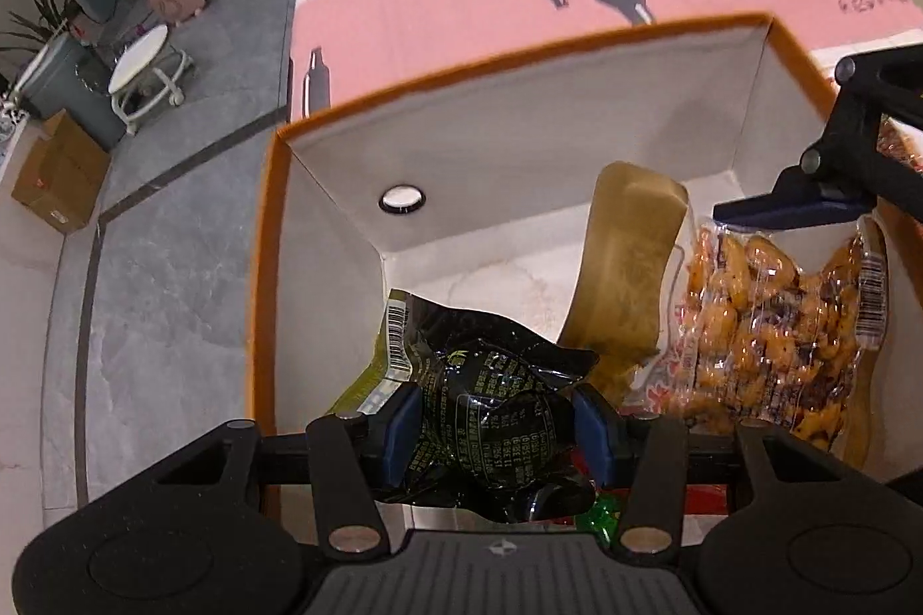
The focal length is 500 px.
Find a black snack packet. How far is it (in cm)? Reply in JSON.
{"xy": [494, 443], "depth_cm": 13.2}
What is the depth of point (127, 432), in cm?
71.9
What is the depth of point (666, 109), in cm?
19.9
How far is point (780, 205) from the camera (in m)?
0.115
